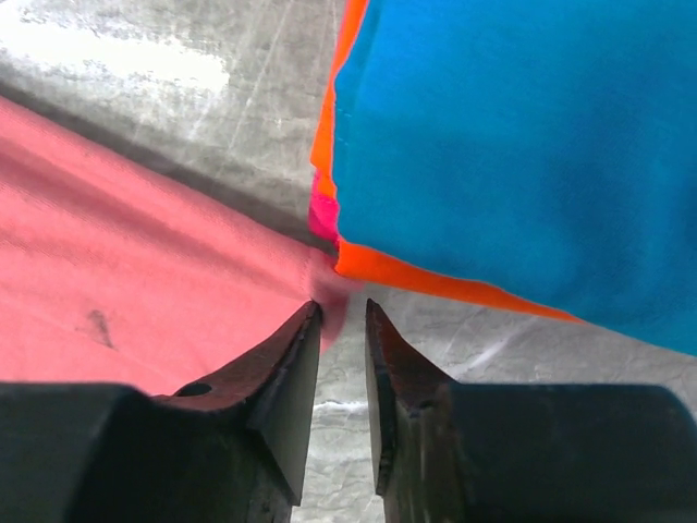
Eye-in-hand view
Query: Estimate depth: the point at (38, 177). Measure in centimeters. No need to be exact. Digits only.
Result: 15
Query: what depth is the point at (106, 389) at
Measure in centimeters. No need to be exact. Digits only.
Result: 4
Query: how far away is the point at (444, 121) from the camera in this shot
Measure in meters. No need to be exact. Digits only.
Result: 0.08
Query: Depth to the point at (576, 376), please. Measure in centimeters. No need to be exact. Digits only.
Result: 19
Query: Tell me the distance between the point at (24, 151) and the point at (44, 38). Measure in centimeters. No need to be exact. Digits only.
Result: 4
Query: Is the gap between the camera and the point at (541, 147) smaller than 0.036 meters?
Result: No
